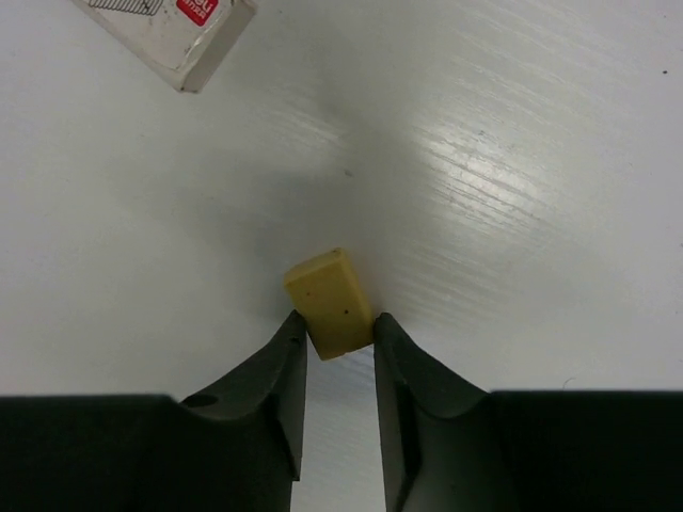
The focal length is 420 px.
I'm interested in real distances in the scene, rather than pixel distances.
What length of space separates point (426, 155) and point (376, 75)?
28 mm

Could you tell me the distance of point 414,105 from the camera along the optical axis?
125 mm

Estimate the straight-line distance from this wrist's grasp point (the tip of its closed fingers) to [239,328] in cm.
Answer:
3.7

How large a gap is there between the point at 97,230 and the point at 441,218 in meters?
0.115

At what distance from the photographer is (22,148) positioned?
0.133 meters

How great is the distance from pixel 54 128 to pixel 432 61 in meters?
0.118

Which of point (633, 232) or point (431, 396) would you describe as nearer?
point (431, 396)

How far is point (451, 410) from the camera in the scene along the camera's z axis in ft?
0.220

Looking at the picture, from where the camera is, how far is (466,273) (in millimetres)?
142

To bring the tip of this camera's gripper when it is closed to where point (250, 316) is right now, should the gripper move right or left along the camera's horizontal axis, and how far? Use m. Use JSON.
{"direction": "left", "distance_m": 0.033}

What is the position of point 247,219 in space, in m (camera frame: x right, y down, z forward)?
(-0.034, -0.014, 0.138)

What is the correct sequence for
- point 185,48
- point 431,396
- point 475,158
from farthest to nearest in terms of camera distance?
1. point 475,158
2. point 185,48
3. point 431,396

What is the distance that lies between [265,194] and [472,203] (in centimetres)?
6.6

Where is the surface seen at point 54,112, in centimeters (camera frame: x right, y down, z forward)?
(-9.1, -4.6, 12.9)

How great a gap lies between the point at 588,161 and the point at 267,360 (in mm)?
112

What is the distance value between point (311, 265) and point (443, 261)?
1.74 inches

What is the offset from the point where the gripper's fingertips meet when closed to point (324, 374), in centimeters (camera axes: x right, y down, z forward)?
(-0.6, 2.1, 0.9)

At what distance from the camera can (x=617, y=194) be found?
132mm

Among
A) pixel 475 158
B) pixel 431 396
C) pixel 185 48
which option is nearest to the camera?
pixel 431 396

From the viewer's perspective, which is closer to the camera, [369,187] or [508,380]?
[369,187]

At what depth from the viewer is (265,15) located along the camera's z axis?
0.386ft

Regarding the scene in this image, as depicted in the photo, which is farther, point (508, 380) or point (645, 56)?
point (508, 380)

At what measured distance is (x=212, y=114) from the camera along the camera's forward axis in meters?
0.127

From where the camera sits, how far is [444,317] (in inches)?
5.83

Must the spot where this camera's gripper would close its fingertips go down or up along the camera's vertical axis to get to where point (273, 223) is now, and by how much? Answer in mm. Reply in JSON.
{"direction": "up", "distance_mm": 34}

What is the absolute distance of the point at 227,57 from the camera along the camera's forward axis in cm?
12.2

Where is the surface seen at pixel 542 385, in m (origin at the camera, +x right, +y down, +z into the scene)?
(0.073, 0.047, 0.157)
